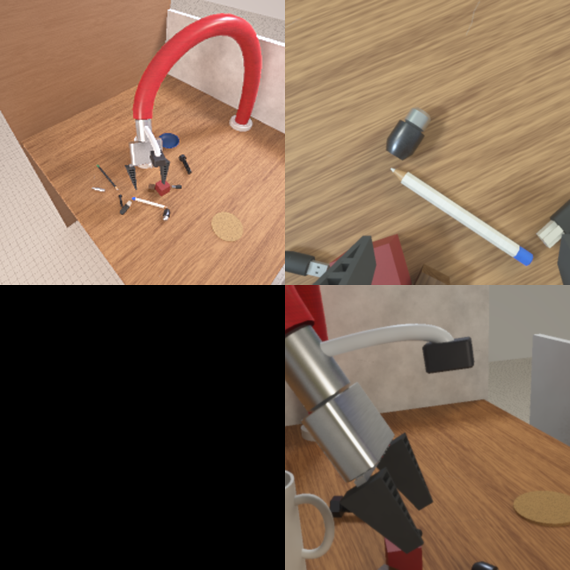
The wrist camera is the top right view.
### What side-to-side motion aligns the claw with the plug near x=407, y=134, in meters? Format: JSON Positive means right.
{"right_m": -0.039}

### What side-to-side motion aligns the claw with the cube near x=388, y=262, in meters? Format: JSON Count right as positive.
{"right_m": -0.045}

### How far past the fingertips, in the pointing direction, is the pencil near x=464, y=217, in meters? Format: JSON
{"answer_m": 0.069}

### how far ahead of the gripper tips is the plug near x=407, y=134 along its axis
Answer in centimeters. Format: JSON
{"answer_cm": 8.7}

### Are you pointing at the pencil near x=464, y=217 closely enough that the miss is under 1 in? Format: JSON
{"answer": false}

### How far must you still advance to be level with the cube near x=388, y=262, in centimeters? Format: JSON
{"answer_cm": 3.1}

